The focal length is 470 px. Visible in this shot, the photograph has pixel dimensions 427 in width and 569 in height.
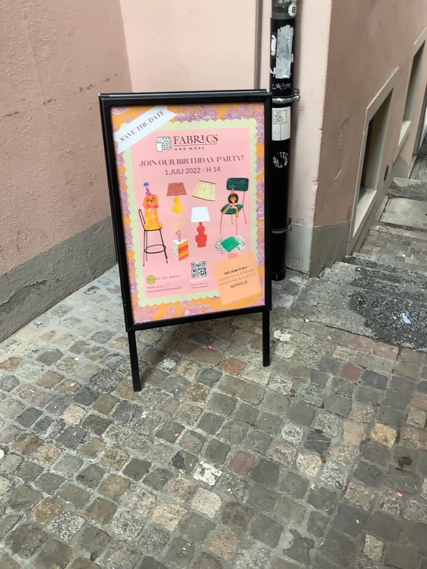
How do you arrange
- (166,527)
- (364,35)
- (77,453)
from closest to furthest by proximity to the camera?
(166,527) → (77,453) → (364,35)

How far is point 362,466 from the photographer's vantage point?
1692mm

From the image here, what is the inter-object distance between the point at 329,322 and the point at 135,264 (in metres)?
1.11

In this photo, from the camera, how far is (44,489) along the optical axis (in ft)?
5.22

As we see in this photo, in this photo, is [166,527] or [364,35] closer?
[166,527]

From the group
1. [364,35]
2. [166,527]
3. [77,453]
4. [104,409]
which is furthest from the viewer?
[364,35]

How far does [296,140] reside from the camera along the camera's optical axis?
2.35 m

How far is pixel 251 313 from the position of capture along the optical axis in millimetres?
2484

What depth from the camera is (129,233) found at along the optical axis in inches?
71.1

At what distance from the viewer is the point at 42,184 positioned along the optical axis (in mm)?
2176

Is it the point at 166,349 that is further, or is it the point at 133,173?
the point at 166,349

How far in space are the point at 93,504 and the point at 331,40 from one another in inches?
82.9

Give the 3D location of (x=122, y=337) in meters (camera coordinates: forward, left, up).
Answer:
(2.28, 0.44, -0.29)

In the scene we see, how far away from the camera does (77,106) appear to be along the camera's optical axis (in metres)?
2.26

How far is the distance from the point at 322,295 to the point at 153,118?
1.41 meters

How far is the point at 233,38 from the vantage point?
7.23ft

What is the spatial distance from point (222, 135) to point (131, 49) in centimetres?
98

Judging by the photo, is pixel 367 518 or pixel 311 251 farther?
pixel 311 251

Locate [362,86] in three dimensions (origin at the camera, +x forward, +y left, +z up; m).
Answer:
(2.99, -0.95, 1.21)

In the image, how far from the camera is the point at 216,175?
1848 mm

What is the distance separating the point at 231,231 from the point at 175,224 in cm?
23

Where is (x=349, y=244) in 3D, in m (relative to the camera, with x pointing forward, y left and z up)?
(3.82, -1.10, 0.27)

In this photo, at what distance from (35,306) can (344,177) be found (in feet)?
6.81
